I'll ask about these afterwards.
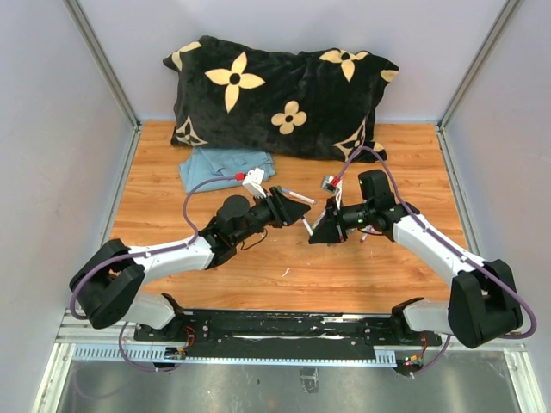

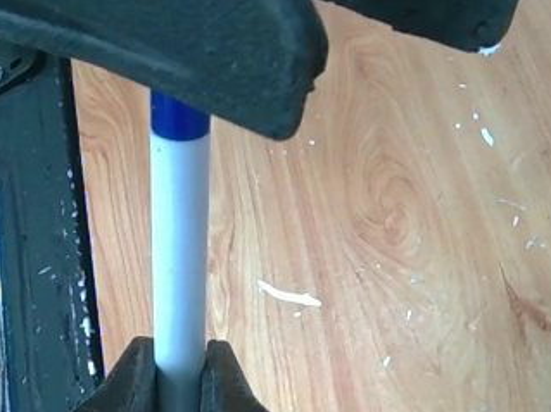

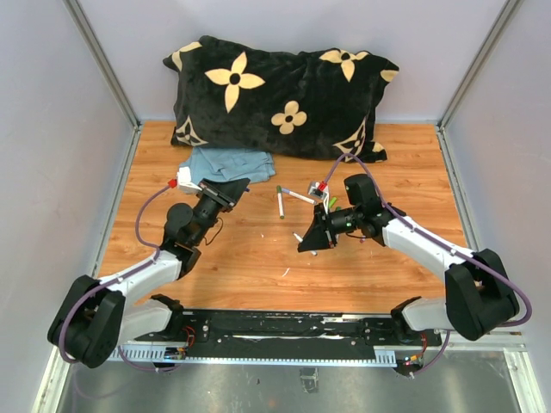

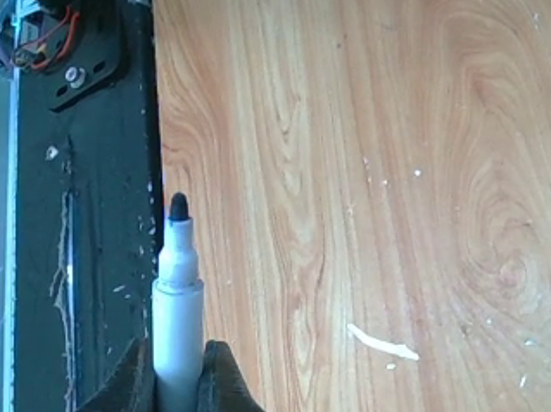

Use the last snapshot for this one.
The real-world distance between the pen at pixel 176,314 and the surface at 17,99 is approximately 0.417m.
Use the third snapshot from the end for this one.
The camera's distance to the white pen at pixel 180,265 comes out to 0.108m.
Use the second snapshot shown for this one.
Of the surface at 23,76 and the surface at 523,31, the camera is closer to the surface at 523,31.
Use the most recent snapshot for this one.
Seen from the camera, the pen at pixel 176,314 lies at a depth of 0.114m.
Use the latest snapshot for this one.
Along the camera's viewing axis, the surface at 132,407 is 0.099m out.
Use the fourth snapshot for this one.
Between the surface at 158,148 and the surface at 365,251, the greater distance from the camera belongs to the surface at 158,148.
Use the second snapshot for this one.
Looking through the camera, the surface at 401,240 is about 0.289m away.
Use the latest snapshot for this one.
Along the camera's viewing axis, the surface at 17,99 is 0.482m out.
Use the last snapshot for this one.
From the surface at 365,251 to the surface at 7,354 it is 0.241m.
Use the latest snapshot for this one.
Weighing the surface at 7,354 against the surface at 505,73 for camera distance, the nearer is the surface at 505,73.
